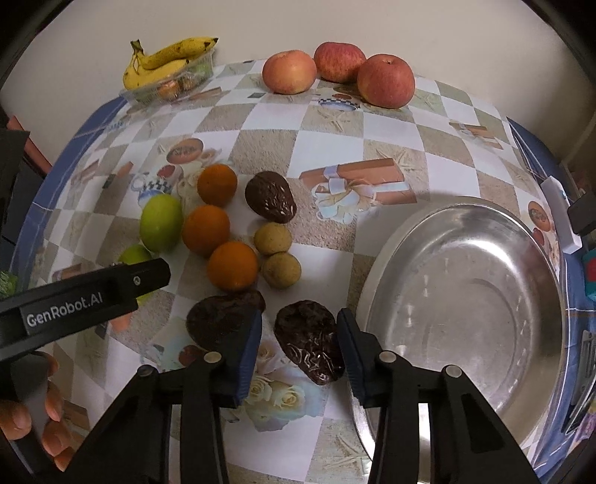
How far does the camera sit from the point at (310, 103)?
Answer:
Close to 23.7 centimetres.
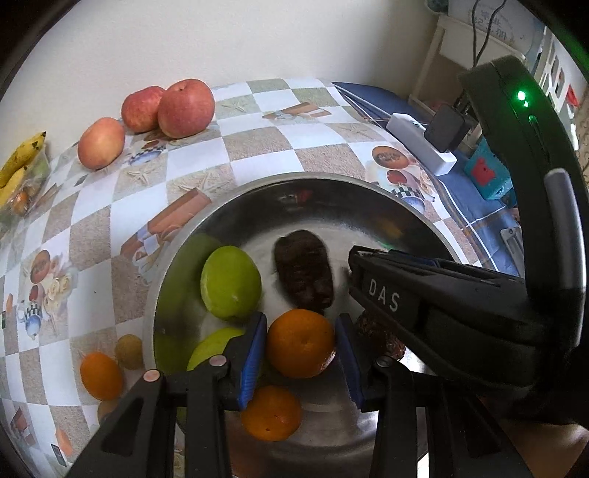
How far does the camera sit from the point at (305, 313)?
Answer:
Close to 11.6 centimetres.
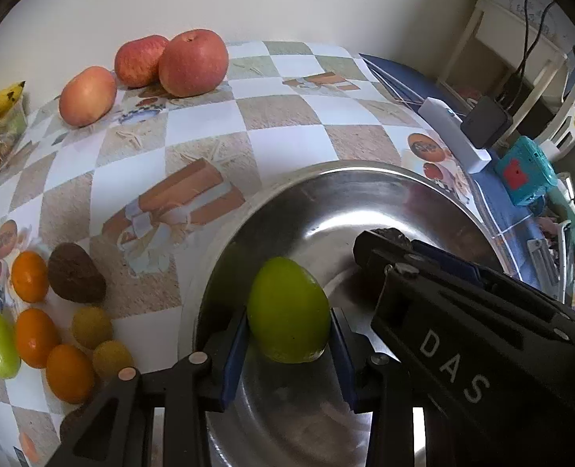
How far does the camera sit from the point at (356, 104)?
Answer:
Close to 23.2 centimetres.
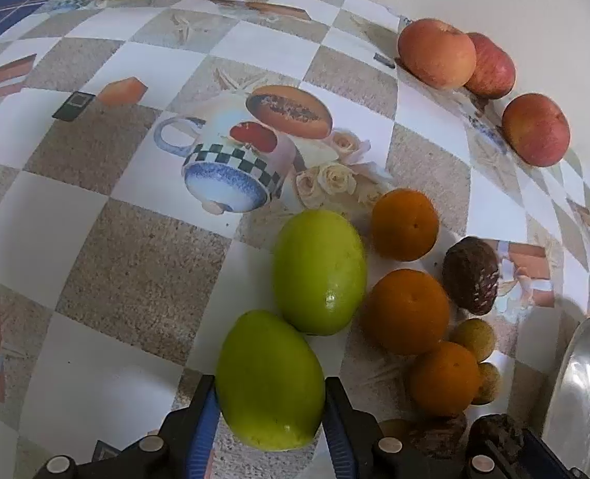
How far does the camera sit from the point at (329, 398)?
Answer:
Close to 9.9 centimetres.
